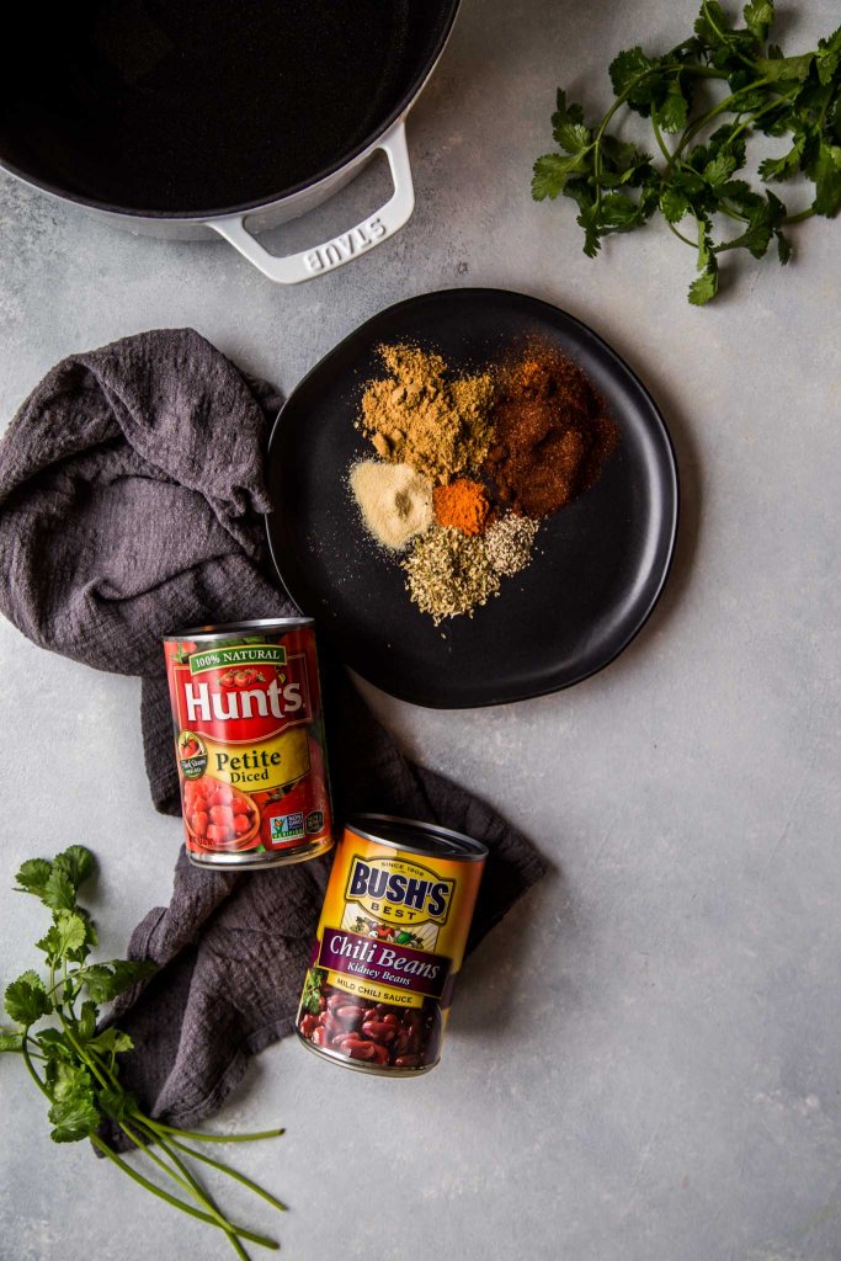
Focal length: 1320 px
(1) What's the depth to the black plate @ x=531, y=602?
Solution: 26.4 inches.
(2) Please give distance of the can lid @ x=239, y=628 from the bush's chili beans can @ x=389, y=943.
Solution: 6.3 inches.
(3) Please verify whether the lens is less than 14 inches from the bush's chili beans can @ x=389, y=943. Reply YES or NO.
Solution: NO.
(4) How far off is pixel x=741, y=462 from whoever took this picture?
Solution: 26.9 inches.
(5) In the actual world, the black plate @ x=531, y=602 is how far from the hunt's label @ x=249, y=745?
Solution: 6.6 inches.
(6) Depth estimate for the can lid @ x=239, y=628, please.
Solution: 24.0 inches.
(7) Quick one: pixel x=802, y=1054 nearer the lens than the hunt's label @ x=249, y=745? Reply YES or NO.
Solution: NO.
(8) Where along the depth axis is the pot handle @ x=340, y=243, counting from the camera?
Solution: 23.8 inches.
